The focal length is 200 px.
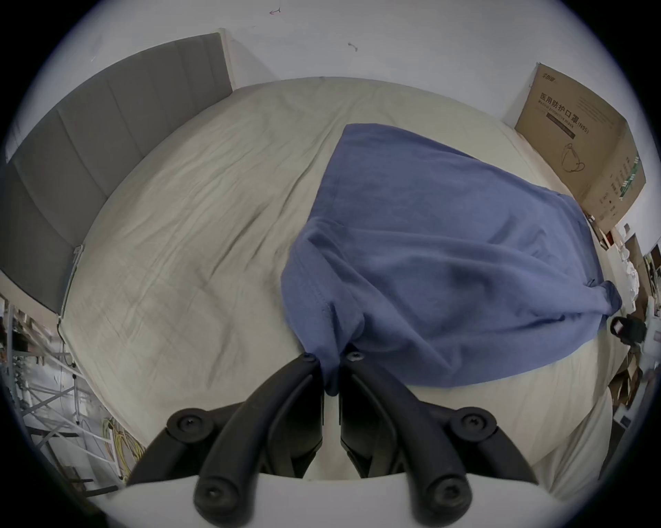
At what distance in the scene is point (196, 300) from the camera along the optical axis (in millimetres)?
145

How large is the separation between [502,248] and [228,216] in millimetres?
298

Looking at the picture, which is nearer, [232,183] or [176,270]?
[176,270]

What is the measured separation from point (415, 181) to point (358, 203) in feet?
0.292

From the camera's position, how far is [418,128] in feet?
1.001

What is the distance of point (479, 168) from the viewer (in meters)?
0.237

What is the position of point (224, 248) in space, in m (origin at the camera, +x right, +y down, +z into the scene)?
(-0.102, -0.016, 0.170)

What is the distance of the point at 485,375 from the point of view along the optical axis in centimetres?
11.0

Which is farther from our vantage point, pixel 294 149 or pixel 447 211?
pixel 294 149

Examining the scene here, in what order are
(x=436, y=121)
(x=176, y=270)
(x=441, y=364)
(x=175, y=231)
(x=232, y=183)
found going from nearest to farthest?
(x=441, y=364)
(x=176, y=270)
(x=175, y=231)
(x=232, y=183)
(x=436, y=121)

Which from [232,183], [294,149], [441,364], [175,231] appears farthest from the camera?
[294,149]

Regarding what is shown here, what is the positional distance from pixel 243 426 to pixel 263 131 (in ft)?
1.312

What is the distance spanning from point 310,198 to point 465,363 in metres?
0.210

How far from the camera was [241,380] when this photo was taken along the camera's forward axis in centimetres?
11.6

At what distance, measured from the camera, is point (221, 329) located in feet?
0.439

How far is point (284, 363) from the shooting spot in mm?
124

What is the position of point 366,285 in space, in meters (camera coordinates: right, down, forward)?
(0.026, 0.015, 0.144)

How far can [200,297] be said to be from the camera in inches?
5.75

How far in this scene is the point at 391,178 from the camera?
0.215 m

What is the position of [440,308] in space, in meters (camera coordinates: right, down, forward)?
(0.086, 0.035, 0.137)

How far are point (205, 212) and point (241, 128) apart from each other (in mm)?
251

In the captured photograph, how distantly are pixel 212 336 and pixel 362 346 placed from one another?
0.116 metres
